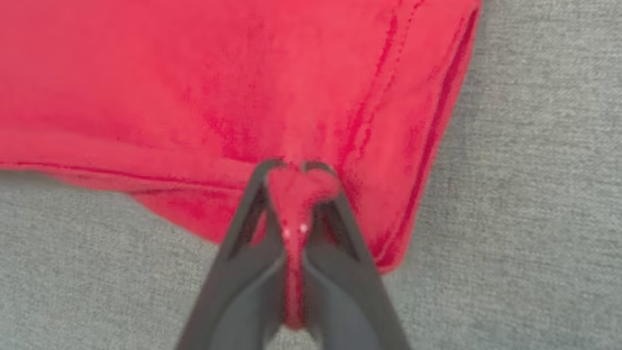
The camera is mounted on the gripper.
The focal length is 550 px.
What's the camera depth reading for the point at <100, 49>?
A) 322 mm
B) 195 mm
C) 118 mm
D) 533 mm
B) 195 mm
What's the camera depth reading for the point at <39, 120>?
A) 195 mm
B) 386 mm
A) 195 mm
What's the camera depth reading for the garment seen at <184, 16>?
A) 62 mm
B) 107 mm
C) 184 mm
C) 184 mm
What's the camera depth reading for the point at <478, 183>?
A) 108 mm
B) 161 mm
B) 161 mm
